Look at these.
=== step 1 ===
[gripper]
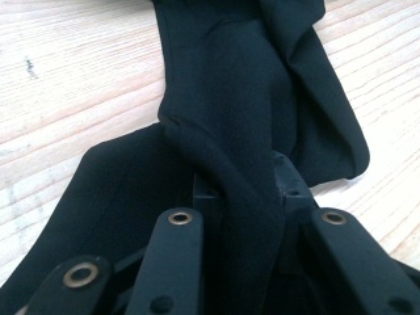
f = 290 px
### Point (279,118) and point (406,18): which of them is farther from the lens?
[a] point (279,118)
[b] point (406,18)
[b] point (406,18)

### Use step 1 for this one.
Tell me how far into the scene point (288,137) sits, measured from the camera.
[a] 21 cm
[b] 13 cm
[b] 13 cm

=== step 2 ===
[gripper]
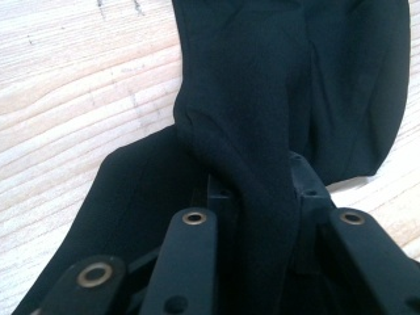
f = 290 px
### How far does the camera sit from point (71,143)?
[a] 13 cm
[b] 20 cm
[a] 13 cm

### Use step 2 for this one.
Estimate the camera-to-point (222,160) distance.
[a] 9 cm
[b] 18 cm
[a] 9 cm

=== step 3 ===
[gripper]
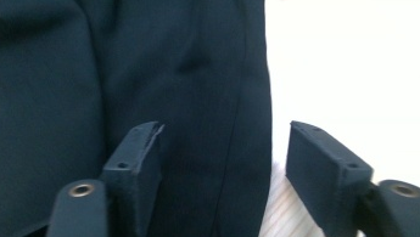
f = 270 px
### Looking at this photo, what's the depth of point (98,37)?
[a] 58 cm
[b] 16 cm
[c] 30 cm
[b] 16 cm

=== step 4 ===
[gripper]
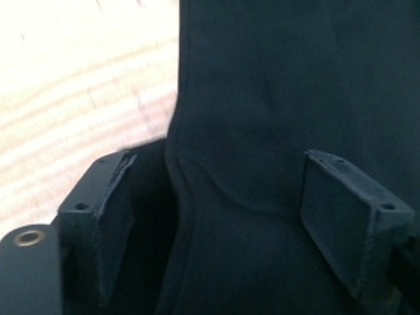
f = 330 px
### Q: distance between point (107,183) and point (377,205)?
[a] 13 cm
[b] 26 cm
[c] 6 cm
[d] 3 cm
[c] 6 cm

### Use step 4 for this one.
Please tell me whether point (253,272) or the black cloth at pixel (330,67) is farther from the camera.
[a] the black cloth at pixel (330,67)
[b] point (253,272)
[a] the black cloth at pixel (330,67)

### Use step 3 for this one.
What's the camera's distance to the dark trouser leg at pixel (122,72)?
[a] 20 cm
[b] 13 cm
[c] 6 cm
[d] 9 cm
[b] 13 cm

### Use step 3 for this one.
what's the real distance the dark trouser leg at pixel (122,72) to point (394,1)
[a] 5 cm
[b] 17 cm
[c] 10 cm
[b] 17 cm

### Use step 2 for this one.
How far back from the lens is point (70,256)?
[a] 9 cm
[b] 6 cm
[a] 9 cm

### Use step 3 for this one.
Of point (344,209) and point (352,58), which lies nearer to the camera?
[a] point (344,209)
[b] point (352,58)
[a] point (344,209)

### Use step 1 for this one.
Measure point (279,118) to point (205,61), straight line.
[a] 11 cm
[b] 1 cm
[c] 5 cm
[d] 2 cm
[c] 5 cm

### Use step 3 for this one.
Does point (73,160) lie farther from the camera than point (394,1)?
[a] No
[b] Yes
[a] No

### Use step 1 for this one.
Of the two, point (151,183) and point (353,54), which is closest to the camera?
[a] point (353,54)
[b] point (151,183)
[b] point (151,183)

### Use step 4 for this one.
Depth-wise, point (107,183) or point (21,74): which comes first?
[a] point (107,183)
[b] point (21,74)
[a] point (107,183)

